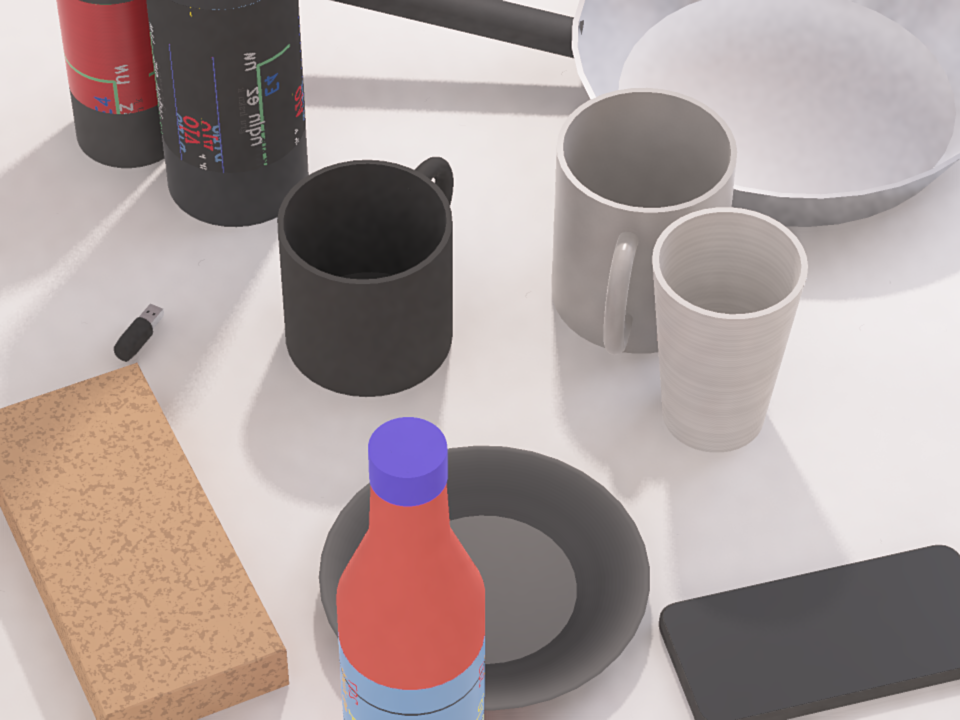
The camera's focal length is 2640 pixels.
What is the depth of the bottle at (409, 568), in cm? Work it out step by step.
Actual span ~ 5.2 cm
Opposite edges: (345, 568), (476, 568)
Span in pixels = 476 - 345 = 131 px
Depth = focal length * actual span / span in pixels = 2640 * 5.2 / 131 = 104.8 cm
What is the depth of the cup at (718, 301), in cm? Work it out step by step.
Actual span ~ 12.1 cm
Opposite edges: (678, 439), (745, 210)
Span in pixels = sqrt((745 - 678)**2 + (439 - 210)**2) = 239 px
Depth = focal length * actual span / span in pixels = 2640 * 12.1 / 239 = 133.7 cm
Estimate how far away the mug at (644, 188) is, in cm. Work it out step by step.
Actual span ~ 13.3 cm
Opposite edges: (638, 353), (649, 88)
Span in pixels = sqrt((649 - 638)**2 + (353 - 88)**2) = 265 px
Depth = focal length * actual span / span in pixels = 2640 * 13.3 / 265 = 132.5 cm
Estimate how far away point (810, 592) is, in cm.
122.8
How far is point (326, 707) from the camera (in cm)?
119.3
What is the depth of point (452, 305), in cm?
132.6
